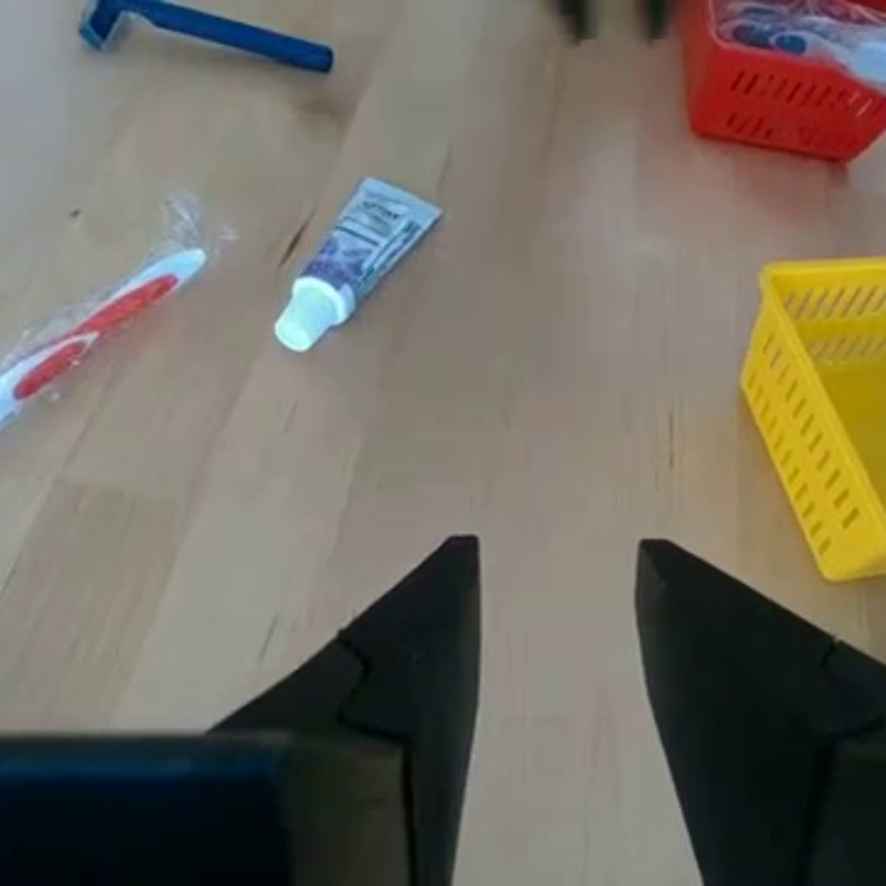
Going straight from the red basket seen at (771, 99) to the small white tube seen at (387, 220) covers 196 millimetres.
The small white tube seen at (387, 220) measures 26 millimetres across.
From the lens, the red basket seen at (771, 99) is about 378 millimetres away.
